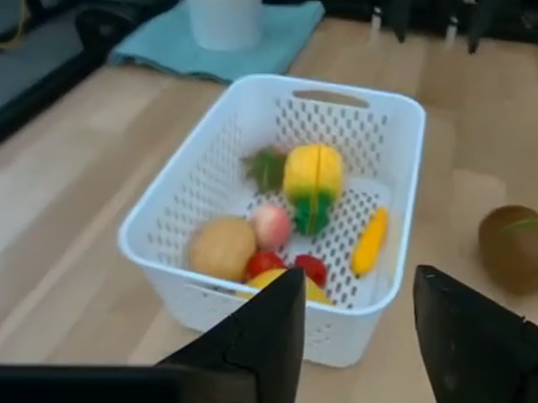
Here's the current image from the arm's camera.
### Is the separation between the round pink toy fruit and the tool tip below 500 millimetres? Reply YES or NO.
YES

